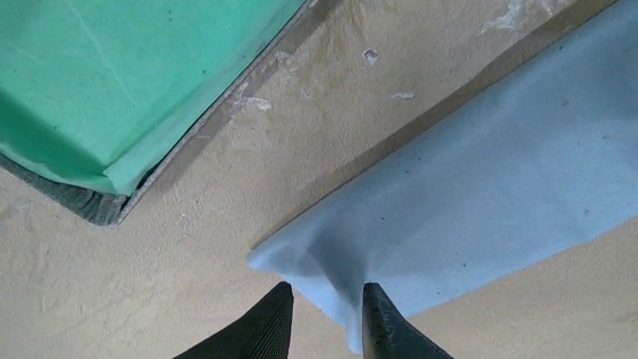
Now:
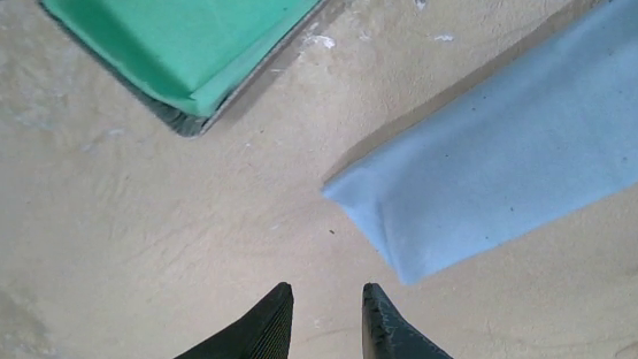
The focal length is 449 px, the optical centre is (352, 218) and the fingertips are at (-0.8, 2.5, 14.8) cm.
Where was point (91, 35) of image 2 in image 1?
out of view
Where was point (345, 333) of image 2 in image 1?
out of view
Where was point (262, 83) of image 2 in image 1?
[190, 151]
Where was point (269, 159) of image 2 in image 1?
[210, 228]
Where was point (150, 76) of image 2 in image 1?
[47, 155]
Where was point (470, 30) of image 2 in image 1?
[434, 86]
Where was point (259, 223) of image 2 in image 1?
[208, 291]
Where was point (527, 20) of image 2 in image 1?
[501, 73]
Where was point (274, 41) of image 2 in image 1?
[199, 111]
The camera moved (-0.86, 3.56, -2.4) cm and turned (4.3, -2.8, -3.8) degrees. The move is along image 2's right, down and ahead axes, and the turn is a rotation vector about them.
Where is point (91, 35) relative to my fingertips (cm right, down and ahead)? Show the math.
Match in image 1: out of view, so can't triangulate
Depth ≈ 14.4 cm
Right of the camera = (x - centre x) * depth / focal length = (91 - 352) * 14.4 / 449 = -8.4 cm
Down from the camera = (y - centre y) * depth / focal length = (35 - 218) * 14.4 / 449 = -5.9 cm
Offset = (right, down, depth) - fingertips = (-8.4, -5.9, 14.4) - (-0.8, 2.5, 14.8) = (-7.6, -8.4, -0.4) cm
Between the fingers? no
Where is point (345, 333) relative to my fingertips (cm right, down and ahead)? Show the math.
Match in image 1: out of view, so can't triangulate
Depth ≈ 23.0 cm
Right of the camera = (x - centre x) * depth / focal length = (345 - 352) * 23.0 / 449 = -0.4 cm
Down from the camera = (y - centre y) * depth / focal length = (333 - 218) * 23.0 / 449 = 5.9 cm
Offset = (right, down, depth) - fingertips = (-0.4, 5.9, 23.0) - (-0.8, 2.5, 14.8) = (0.4, 3.4, 8.2) cm
Between the fingers? no
